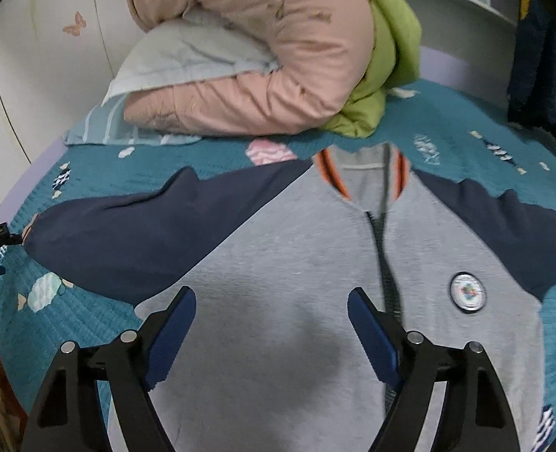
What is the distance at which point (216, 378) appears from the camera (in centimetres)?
15.1

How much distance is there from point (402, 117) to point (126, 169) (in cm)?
57.3

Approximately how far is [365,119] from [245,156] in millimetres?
214

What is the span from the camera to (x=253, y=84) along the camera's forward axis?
11.93 inches

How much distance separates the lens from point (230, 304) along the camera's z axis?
0.19m

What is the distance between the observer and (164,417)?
126mm

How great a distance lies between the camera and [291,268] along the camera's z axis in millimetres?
213

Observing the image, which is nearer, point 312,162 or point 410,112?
point 312,162

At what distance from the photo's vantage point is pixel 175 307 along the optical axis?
0.284 feet

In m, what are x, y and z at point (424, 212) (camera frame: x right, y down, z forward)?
(0.179, -0.017, 0.244)

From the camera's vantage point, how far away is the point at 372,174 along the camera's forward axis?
28.7cm

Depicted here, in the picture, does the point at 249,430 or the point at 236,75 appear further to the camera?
the point at 236,75

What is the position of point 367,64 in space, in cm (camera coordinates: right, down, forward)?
(14.9, -26.4, 29.5)

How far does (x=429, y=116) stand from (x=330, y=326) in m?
0.53

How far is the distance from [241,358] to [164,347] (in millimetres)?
112

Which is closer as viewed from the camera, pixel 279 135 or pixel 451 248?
pixel 451 248

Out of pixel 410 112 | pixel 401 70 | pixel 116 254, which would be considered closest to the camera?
pixel 116 254

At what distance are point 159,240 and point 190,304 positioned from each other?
7.22 inches

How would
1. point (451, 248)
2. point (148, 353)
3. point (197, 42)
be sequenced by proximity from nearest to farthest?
point (148, 353) → point (451, 248) → point (197, 42)

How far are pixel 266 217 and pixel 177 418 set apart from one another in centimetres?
21.9

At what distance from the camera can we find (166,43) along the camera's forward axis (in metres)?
0.30

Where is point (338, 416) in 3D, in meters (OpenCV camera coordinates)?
(0.046, 0.140, 0.126)

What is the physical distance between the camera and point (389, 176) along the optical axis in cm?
27.6
